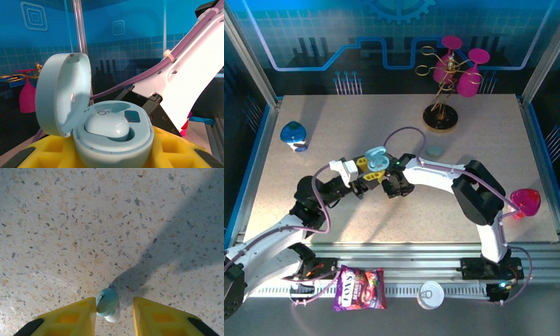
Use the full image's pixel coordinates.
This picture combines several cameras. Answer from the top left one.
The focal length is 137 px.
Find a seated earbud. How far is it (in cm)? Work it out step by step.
Pixel: (105, 126)
Edges: (87, 119), (129, 128)
Apparent span = √((129 - 87)² + (128 - 119)²) = 43 px
True span ≈ 2.0 cm
Depth = focal length × true span / apparent span = 137 × 2.0 / 43 = 6.4 cm
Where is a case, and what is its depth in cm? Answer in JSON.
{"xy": [115, 143], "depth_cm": 5.4}
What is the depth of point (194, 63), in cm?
15.2
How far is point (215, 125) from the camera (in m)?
0.60
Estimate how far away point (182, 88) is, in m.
0.15
